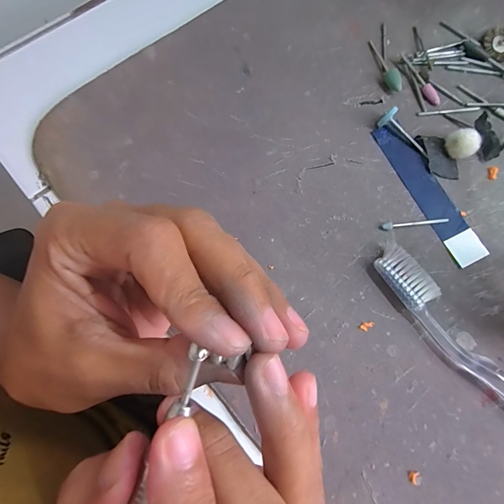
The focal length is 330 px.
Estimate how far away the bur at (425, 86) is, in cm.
22.8
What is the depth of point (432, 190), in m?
0.207
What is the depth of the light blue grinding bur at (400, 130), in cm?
21.5
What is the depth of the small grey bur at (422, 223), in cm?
20.3
